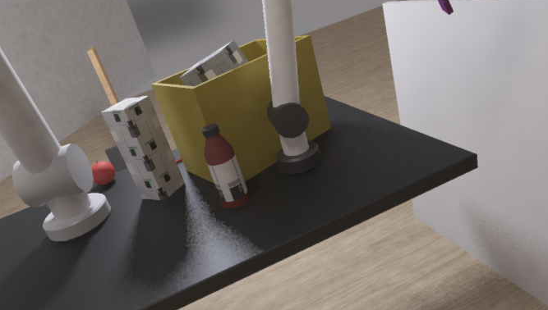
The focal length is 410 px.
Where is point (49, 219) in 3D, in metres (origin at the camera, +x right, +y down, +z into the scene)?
(-0.478, 0.137, 0.848)

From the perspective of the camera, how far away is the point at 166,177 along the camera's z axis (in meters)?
0.87

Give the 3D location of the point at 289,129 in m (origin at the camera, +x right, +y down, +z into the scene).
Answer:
(0.028, -0.047, 0.771)

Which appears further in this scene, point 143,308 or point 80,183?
point 80,183

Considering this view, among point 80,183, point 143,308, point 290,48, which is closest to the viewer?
point 143,308

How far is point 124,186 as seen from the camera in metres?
0.99

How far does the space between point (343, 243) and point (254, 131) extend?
0.84 metres

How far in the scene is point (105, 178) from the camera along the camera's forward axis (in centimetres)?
101.1

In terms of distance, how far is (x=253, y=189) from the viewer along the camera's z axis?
0.80m

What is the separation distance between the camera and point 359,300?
4.149 ft

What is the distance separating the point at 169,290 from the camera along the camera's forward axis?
593 millimetres

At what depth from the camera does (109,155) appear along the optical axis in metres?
2.27

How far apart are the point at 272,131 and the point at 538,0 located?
56.1cm

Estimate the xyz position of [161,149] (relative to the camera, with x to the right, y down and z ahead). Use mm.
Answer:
(-239, -11, 855)

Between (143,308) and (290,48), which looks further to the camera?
(290,48)

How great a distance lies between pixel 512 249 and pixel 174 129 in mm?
947

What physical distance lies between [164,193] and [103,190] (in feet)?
0.79

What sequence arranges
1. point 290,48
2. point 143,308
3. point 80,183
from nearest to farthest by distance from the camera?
1. point 143,308
2. point 290,48
3. point 80,183

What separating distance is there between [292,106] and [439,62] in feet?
1.84

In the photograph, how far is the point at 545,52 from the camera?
32.50 inches

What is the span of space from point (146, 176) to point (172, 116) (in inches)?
5.58

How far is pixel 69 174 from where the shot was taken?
2.549 feet
